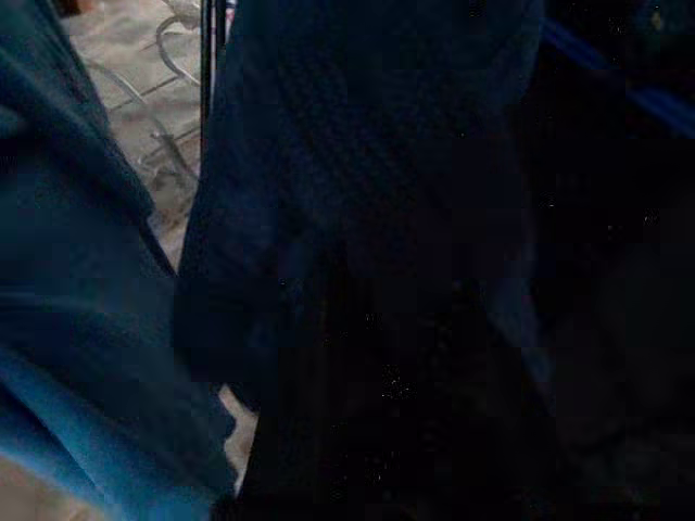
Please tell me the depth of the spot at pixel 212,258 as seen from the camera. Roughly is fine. It's 11 cm away.
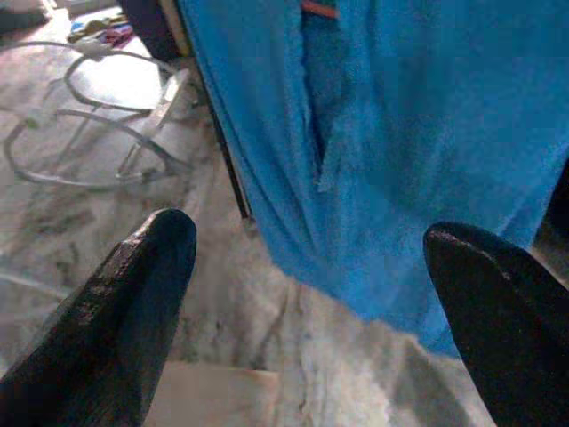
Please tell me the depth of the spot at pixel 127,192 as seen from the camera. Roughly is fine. It's 108 cm away.
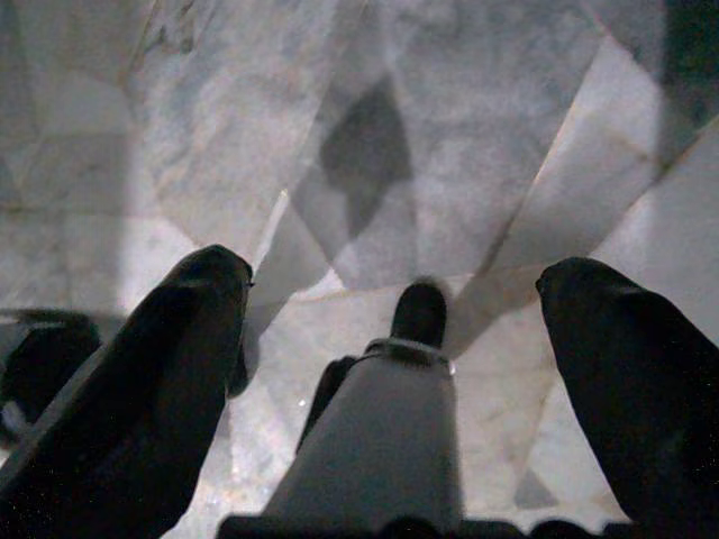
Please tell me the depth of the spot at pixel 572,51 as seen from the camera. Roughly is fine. It's 57 cm away.
